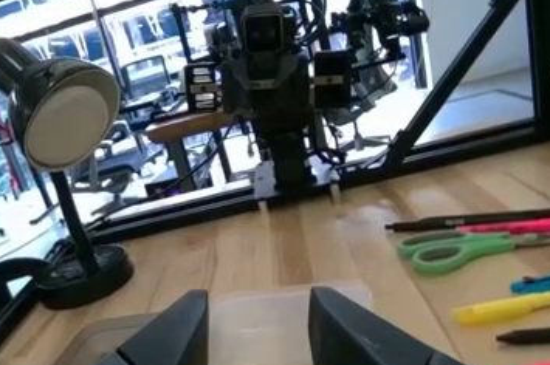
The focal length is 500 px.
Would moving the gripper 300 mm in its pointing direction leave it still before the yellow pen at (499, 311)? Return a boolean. False
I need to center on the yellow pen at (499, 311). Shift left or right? Right.
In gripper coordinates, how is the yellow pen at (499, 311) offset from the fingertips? Right by 202 mm, down by 132 mm, forward by 233 mm.
